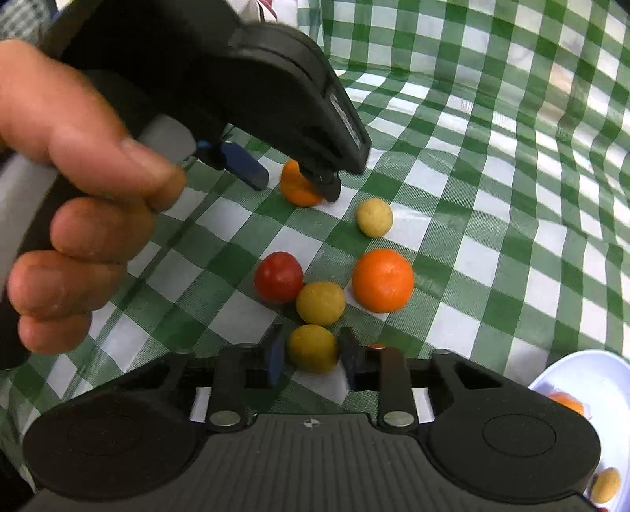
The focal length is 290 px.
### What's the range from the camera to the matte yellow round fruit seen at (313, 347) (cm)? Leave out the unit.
12.7

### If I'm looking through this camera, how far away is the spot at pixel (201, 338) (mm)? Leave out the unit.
165

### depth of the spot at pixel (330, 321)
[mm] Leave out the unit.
158

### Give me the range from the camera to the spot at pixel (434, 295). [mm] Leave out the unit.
173

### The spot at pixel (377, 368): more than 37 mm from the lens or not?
yes

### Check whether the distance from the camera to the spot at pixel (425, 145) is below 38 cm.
yes

